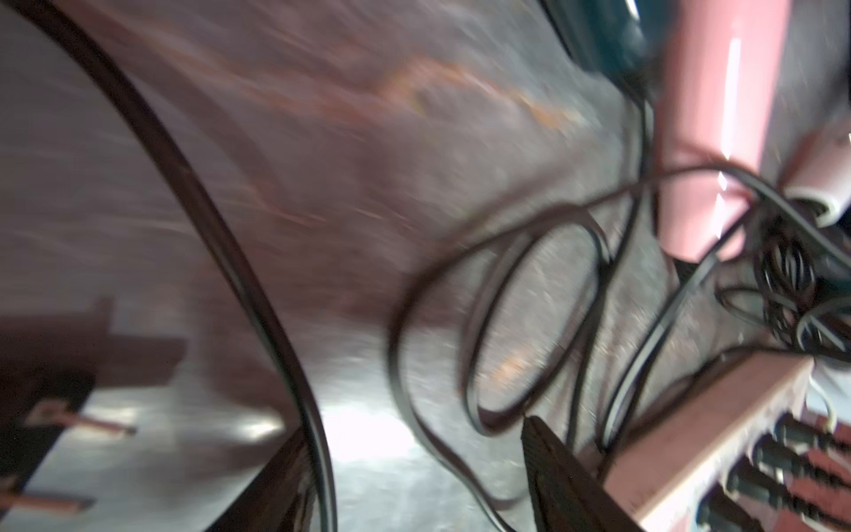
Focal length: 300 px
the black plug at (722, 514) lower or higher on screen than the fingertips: lower
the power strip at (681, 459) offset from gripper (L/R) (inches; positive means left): -6.2
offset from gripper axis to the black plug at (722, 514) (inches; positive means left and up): [-7.6, -5.2]
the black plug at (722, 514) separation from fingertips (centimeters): 23.6
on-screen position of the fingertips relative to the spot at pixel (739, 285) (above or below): below
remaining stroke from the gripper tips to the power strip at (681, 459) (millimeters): 50
